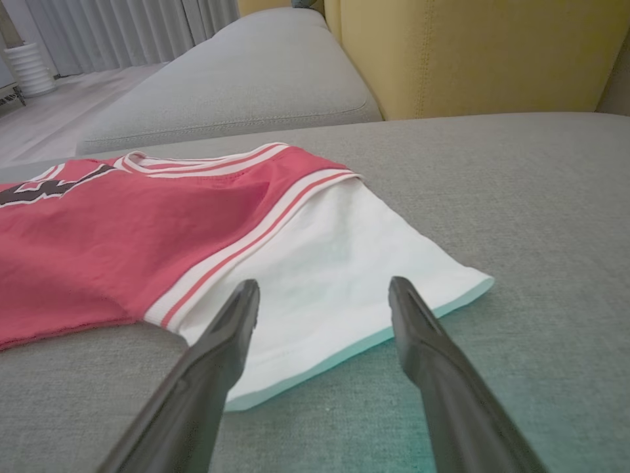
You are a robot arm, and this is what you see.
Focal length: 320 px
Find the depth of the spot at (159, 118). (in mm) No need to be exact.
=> 565
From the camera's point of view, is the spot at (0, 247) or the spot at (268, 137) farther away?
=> spot at (268, 137)
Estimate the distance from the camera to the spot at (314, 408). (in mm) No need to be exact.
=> 120
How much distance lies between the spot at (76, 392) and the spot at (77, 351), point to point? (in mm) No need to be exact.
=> 22
